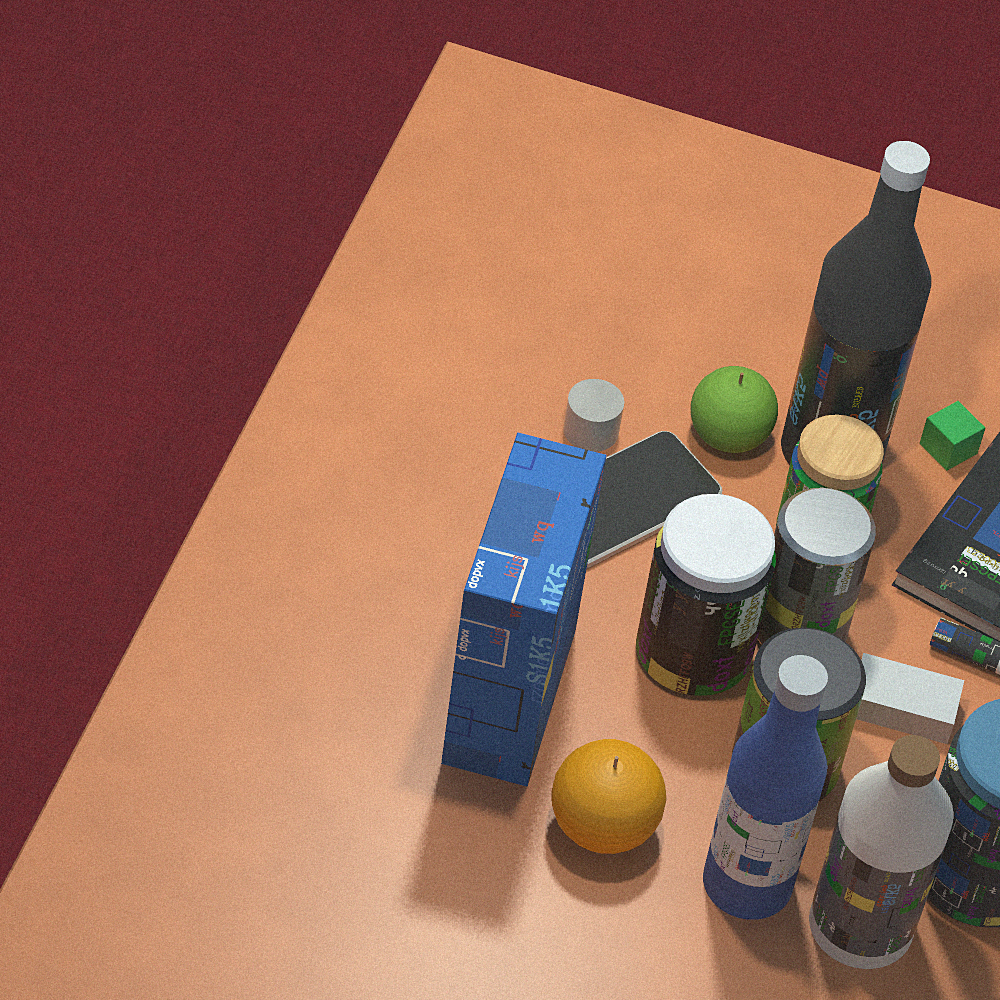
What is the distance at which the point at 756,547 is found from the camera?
221.6 centimetres

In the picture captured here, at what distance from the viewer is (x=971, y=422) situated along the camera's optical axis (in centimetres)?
243.6

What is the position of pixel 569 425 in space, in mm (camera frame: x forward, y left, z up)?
(2420, -50, 54)

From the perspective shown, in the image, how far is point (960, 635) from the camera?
7.628 ft

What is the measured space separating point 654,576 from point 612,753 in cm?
13.1

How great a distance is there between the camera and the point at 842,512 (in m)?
2.253

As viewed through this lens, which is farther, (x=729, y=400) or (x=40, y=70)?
(x=40, y=70)

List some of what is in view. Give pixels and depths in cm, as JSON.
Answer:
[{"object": "block", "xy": [909, 699], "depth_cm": 228.3}]

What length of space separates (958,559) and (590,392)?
28.9 cm

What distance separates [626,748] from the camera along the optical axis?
218.6cm

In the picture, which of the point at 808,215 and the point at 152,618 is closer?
the point at 152,618

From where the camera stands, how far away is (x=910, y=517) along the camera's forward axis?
2415 millimetres

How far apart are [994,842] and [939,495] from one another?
38.0 centimetres

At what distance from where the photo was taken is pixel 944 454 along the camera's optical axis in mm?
2437

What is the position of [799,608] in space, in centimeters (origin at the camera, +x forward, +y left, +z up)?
(227.0, -20.3, -7.3)

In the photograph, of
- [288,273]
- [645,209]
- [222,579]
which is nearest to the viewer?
[222,579]

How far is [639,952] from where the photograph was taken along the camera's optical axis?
216.6 cm

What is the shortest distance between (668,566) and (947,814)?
0.861 feet
